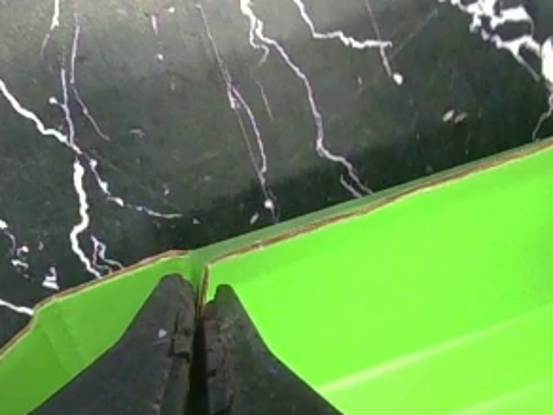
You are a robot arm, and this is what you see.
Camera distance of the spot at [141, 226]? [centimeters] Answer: around 21.5 centimeters
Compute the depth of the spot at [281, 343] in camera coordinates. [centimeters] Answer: around 19.2 centimeters
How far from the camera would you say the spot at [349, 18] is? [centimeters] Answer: around 21.5 centimeters
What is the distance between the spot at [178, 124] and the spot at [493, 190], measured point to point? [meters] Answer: around 0.080 meters
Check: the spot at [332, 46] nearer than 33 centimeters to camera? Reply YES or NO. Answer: YES
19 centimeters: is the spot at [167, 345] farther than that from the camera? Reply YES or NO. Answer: NO
